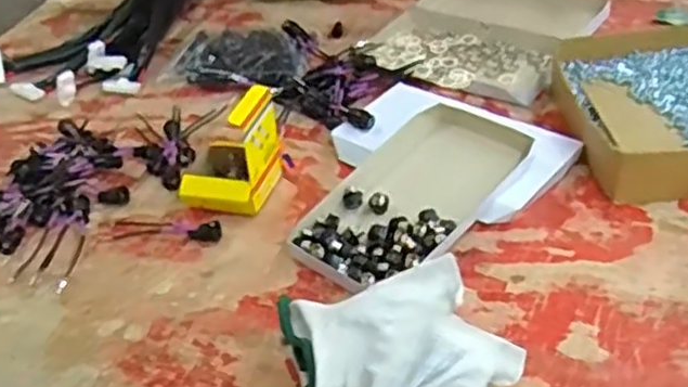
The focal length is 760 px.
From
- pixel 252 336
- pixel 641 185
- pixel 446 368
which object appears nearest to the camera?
pixel 446 368

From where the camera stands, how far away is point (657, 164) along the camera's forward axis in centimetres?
50.8

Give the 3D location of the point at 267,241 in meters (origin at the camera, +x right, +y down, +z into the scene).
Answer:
(-0.054, 0.034, 0.534)

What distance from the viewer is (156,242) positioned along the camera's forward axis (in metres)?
0.54

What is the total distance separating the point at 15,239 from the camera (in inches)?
21.90

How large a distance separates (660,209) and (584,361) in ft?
0.49

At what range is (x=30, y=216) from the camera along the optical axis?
1.857ft

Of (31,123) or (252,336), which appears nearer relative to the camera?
(252,336)

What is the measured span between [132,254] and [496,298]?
254 mm

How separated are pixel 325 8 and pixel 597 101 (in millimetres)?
344

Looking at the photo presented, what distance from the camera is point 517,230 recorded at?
0.52 meters

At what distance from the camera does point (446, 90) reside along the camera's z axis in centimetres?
67.3

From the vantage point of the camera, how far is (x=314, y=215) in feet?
1.72

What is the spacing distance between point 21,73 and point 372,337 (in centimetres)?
53.9

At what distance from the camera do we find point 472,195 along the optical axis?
21.43 inches

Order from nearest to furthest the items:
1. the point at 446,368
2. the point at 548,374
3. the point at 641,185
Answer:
the point at 446,368 < the point at 548,374 < the point at 641,185

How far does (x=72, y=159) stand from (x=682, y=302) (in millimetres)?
444

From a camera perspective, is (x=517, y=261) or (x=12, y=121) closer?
(x=517, y=261)

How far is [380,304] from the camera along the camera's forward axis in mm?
399

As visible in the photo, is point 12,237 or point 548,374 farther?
point 12,237

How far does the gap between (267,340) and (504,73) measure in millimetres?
352

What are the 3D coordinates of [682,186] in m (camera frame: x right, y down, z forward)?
(0.228, -0.004, 0.517)

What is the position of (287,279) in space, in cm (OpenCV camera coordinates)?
(-3.7, 5.7, 50.0)
